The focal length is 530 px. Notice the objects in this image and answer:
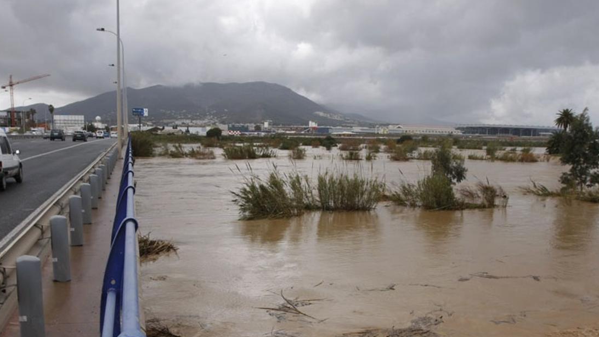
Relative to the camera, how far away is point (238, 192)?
718 inches

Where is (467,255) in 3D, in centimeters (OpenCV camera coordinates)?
(308, 159, 977)

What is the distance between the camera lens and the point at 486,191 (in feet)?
53.5

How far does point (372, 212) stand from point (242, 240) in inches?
193

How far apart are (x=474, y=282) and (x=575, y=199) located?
38.5 ft

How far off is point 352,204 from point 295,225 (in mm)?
2541

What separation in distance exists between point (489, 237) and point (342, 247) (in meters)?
3.49

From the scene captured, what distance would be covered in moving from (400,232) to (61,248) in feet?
26.3

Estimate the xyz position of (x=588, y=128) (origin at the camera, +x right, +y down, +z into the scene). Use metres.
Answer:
(9.98, -1.37, 18.43)

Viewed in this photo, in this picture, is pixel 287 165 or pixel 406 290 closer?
pixel 406 290

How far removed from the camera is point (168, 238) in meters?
10.8

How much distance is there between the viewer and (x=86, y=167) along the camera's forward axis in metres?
22.0

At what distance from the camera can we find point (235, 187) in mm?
19725

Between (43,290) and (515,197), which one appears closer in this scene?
(43,290)

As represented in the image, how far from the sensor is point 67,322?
4705mm

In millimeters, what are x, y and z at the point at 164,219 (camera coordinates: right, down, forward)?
(-3379, 1268, 13153)

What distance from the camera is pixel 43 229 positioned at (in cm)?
679

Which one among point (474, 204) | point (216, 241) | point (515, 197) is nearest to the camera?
point (216, 241)

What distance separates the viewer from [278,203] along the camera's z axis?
1369 centimetres

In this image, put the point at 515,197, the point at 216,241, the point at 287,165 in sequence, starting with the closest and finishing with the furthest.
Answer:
the point at 216,241 < the point at 515,197 < the point at 287,165

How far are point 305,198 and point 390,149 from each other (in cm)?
3786

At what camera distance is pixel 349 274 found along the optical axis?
827 cm
